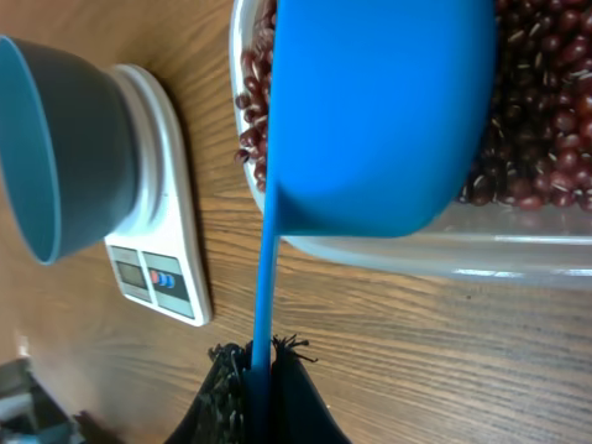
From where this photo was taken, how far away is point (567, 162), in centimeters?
12.1 centimeters
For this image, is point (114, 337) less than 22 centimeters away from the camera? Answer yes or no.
No
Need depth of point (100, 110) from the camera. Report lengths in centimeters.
25.8 centimeters
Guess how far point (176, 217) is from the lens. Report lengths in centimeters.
30.5 centimeters
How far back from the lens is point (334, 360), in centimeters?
24.8 centimeters
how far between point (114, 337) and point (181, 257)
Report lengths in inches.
10.7 inches
